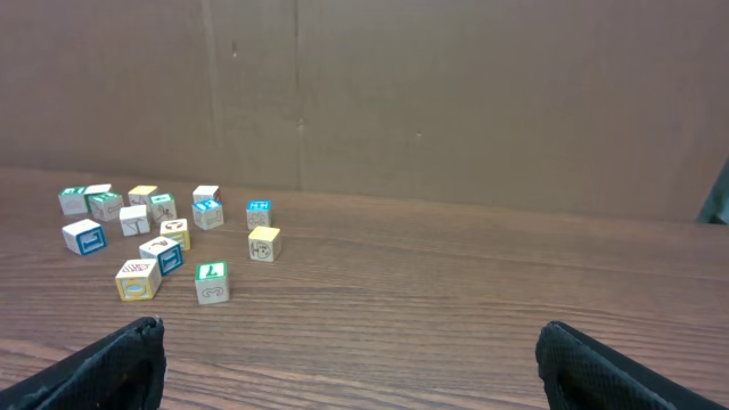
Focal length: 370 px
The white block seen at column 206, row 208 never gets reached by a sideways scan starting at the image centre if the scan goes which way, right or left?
Right

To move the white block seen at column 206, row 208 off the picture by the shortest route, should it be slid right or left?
Left

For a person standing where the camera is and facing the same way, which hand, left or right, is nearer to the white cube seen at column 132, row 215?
Left

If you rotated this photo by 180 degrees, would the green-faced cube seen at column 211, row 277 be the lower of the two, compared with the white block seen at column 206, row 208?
No

